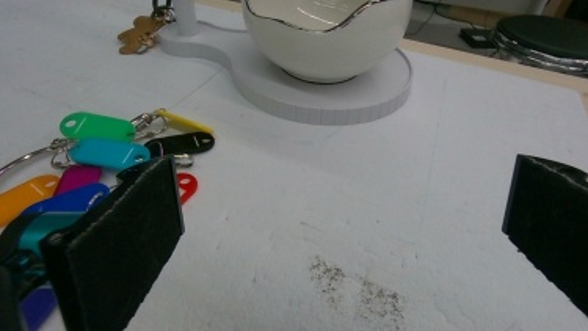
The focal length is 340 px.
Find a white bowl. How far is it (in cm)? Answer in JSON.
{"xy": [326, 13], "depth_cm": 31.2}
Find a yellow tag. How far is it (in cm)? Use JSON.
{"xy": [179, 123], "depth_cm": 24.6}
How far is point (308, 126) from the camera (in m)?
0.264
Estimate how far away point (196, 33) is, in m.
0.344
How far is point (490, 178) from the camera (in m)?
0.233
